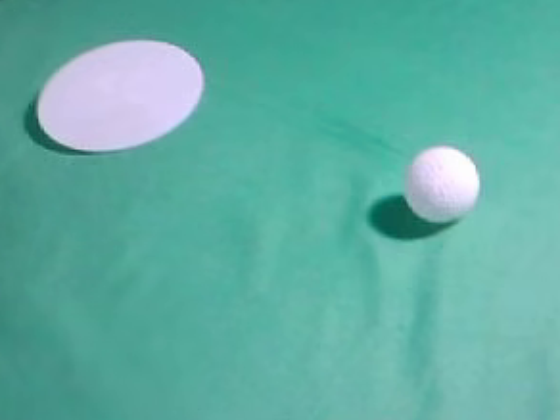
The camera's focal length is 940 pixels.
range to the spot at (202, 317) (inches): 19.9
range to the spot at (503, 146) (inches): 21.8
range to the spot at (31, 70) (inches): 30.3
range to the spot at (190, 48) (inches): 29.1
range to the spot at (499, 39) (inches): 25.4
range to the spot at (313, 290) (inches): 19.8
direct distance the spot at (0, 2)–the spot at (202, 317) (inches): 19.7
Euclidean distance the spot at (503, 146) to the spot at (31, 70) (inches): 15.9
